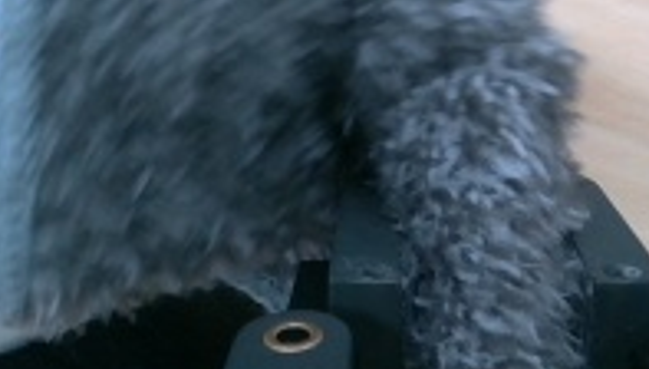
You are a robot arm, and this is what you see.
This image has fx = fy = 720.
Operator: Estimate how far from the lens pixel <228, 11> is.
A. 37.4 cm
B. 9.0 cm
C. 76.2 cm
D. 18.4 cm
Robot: B
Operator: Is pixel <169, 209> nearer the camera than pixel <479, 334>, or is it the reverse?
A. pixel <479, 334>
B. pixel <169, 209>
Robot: A
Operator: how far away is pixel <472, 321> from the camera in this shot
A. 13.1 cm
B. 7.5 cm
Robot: B
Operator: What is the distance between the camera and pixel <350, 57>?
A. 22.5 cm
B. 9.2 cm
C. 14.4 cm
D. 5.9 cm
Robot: B
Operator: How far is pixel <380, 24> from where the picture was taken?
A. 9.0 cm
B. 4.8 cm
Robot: A
